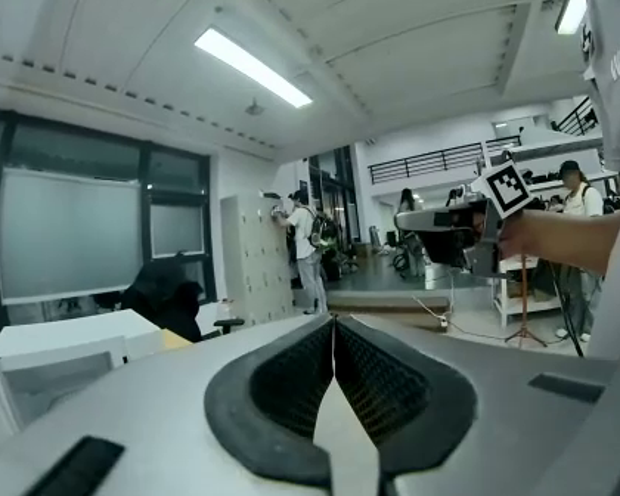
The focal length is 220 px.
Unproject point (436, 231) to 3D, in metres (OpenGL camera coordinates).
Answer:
(0.181, 0.020, -0.294)

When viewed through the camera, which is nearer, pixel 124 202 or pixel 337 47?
pixel 337 47

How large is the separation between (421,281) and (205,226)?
11.725 ft

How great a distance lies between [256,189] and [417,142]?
3978mm

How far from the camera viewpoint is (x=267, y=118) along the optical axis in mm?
2902

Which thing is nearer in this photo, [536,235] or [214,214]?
[536,235]

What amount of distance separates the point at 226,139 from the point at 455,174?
497.8cm

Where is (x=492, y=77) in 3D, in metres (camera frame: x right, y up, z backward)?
(2.315, 2.104, -1.787)

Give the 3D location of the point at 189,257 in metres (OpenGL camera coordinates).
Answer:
(-1.744, -0.176, -3.131)

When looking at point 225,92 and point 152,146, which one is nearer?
point 225,92

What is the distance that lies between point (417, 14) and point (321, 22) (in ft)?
2.723

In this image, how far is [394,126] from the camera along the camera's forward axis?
112.67 inches

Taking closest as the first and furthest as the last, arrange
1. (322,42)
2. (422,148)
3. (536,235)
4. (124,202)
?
(536,235), (322,42), (124,202), (422,148)

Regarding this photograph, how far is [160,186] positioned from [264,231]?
1609 millimetres

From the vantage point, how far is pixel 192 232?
3.168 m

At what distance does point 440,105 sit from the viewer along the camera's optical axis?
2443 mm

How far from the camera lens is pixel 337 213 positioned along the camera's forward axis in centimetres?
525.8

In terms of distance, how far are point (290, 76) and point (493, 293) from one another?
371.6 centimetres

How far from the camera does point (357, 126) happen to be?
316.2 cm

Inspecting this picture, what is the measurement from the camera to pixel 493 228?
0.769ft

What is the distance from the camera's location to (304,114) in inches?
112.69

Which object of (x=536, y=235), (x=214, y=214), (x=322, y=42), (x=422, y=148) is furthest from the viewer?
(x=422, y=148)

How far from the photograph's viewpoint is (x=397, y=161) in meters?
4.977
